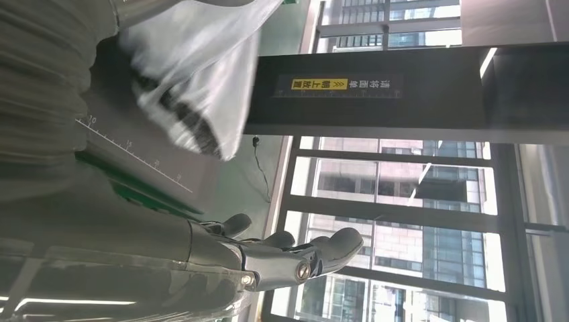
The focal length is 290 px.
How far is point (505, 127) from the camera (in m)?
0.364
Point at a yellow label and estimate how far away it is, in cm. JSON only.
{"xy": [306, 84], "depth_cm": 47.6}
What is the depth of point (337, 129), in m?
0.439
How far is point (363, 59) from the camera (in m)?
0.464
